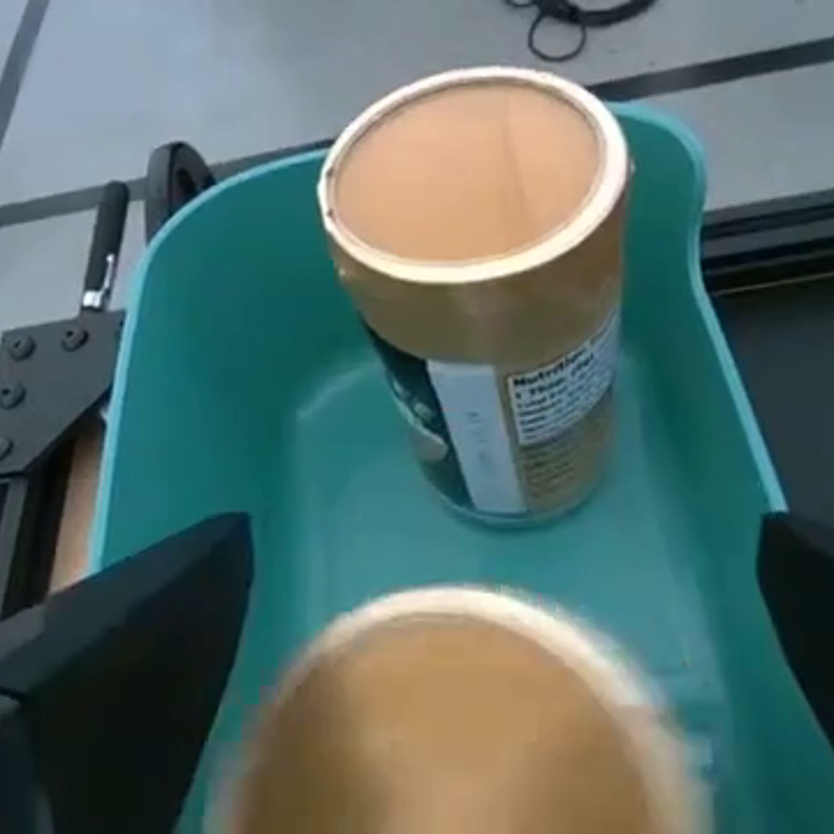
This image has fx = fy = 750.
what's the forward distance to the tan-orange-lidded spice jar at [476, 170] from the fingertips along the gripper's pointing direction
Roughly 0.055 m.
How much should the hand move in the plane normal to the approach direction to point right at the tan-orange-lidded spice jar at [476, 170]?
Left: 0.002 m; up: 0.052 m.
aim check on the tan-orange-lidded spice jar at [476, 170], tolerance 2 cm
no
